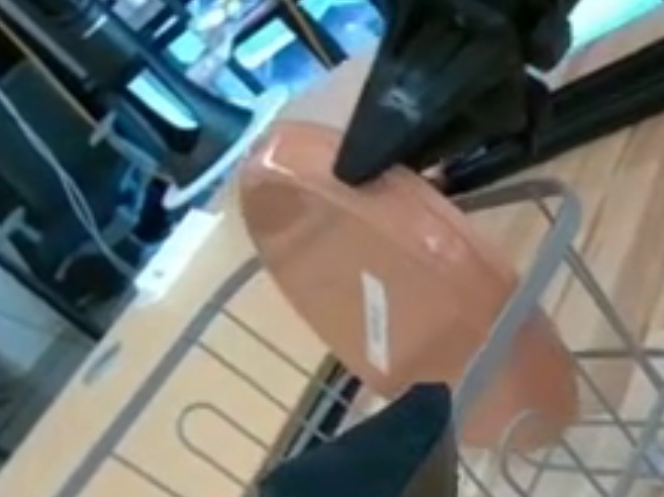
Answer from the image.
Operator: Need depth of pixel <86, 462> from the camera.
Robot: 1.9 ft
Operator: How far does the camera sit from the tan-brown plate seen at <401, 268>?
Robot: 1.2 ft
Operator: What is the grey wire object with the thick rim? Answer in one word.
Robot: Rack
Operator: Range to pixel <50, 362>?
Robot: 13.3 ft
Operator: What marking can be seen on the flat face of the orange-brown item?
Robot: It has a small, pale rectangular sticker on it.
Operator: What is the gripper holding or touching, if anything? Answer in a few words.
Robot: An orange-brown plate
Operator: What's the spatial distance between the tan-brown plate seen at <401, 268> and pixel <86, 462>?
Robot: 1.0 ft
